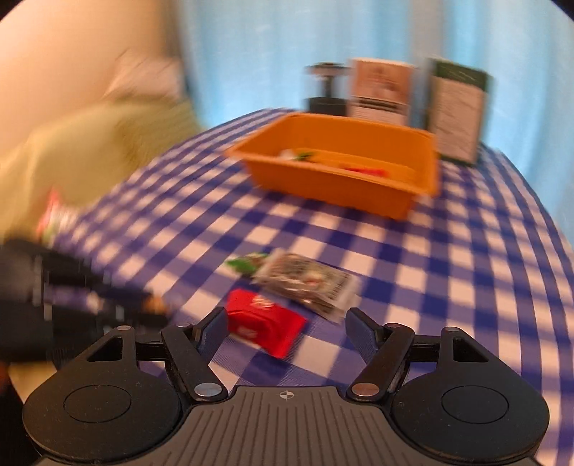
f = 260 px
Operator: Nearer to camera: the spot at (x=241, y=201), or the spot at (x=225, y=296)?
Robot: spot at (x=225, y=296)
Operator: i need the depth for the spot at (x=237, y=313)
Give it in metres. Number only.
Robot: 0.192
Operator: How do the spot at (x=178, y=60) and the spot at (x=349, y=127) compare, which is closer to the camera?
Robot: spot at (x=349, y=127)
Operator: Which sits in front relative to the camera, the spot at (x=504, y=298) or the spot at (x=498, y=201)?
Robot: spot at (x=504, y=298)
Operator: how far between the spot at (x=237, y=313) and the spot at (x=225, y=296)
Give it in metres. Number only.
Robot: 0.051
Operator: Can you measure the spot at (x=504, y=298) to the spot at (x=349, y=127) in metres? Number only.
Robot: 0.364
